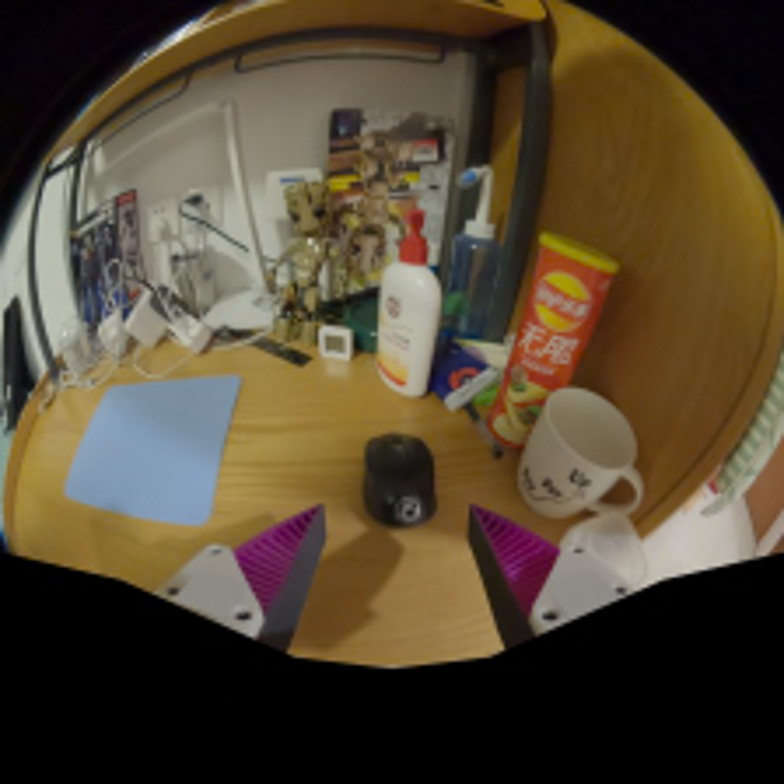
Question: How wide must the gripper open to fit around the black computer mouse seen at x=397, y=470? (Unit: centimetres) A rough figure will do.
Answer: Around 5 centimetres across.

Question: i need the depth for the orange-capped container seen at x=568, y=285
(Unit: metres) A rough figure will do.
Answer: I'd say 0.19 metres.

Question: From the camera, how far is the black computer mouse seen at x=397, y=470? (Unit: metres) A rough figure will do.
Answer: Close to 0.24 metres.

